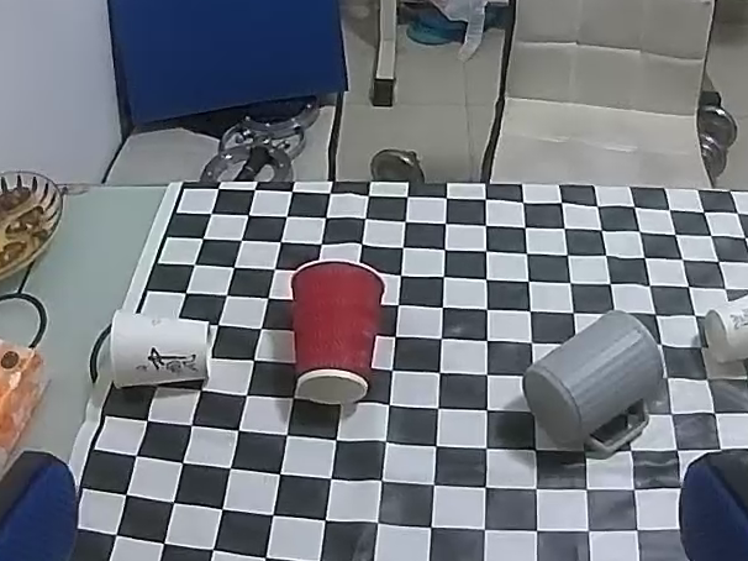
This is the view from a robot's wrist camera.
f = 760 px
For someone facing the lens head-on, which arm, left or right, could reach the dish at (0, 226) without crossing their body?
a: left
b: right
b: right
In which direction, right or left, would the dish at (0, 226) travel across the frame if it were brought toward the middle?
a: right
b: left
a: right
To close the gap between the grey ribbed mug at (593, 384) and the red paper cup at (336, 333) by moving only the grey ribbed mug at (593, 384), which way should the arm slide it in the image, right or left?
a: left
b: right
a: left
